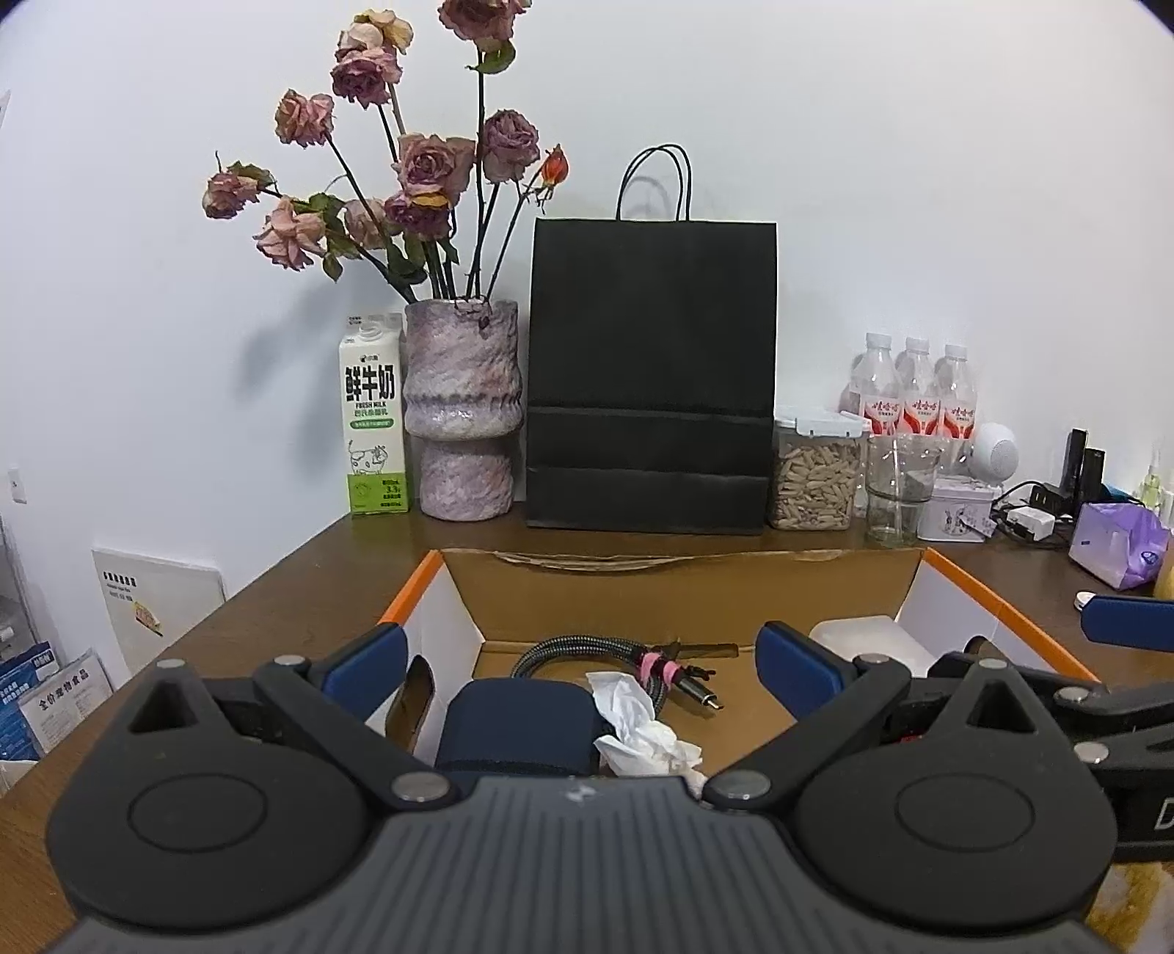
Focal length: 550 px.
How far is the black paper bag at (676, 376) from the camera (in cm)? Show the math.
True span: about 25.7 cm
Edge pixels: (525, 374), (775, 378)
Span in the image = sqrt((775 - 525)^2 + (378 - 374)^2) = 250 px
Depth = focal length * true span / span in the image = 550 * 25.7 / 250 = 56.5 cm
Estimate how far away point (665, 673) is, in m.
0.291
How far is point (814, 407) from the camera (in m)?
0.647
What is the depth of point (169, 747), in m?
0.053
